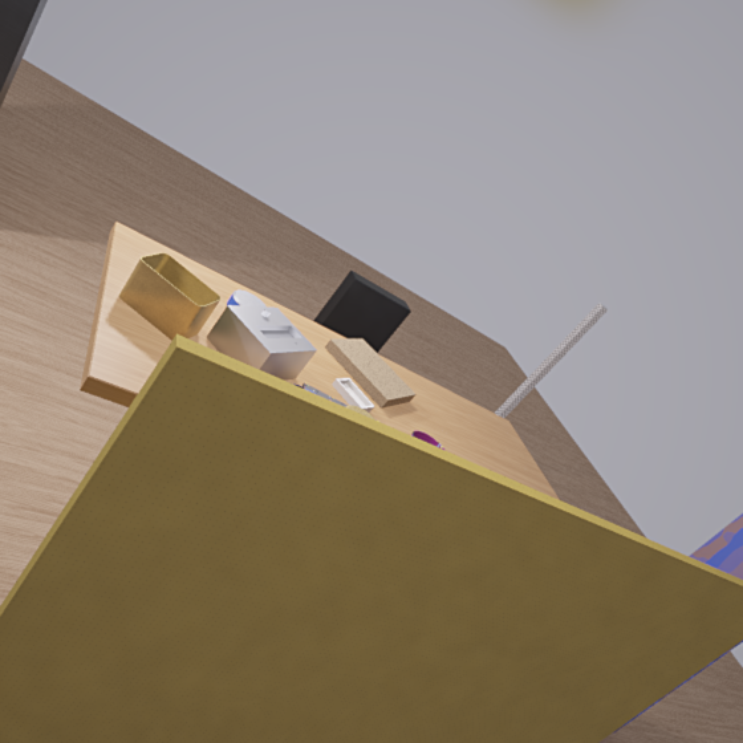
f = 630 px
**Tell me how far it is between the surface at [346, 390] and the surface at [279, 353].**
24.2 centimetres.

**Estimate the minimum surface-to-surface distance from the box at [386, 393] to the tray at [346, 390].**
5.2 centimetres.

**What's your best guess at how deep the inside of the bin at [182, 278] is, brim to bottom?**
8.0 centimetres.

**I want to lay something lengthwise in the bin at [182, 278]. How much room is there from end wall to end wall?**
13.0 centimetres.

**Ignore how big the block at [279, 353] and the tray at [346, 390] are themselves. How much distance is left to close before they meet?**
10.8 centimetres.

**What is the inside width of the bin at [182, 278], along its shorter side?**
8.6 centimetres.

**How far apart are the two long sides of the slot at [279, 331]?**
3.4 centimetres.

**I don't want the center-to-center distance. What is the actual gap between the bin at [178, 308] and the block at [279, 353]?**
1.5 centimetres.

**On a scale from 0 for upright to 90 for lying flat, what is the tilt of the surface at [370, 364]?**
90 degrees.

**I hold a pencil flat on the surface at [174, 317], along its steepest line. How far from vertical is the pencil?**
0 degrees.

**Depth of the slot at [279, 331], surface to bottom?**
1.1 centimetres.

